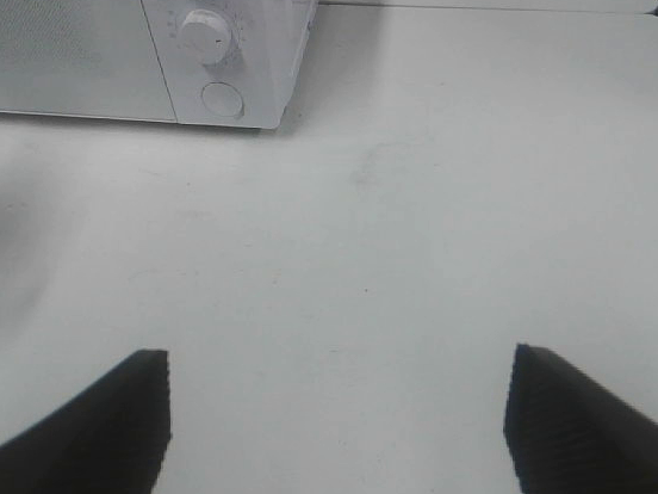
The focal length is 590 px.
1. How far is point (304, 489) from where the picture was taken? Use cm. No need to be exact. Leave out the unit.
35
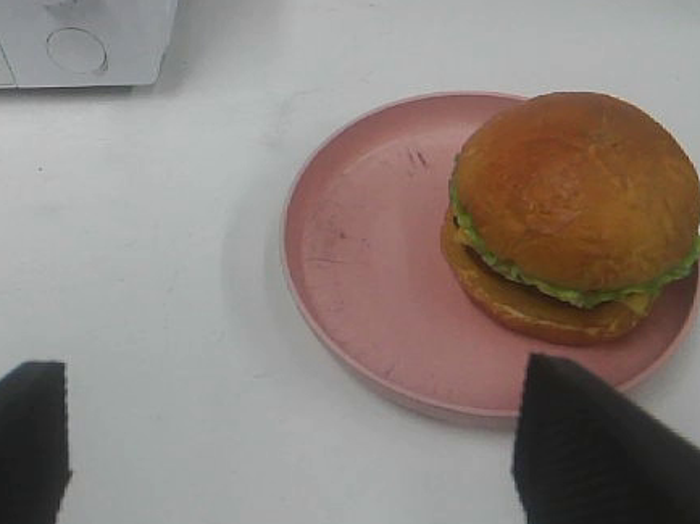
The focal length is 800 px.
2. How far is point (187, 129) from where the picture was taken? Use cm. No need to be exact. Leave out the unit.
51
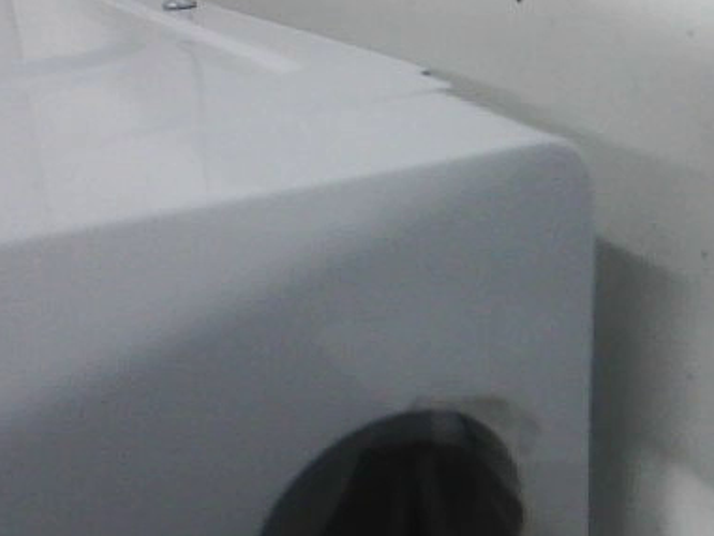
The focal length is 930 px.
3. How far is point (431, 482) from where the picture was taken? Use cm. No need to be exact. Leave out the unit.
10
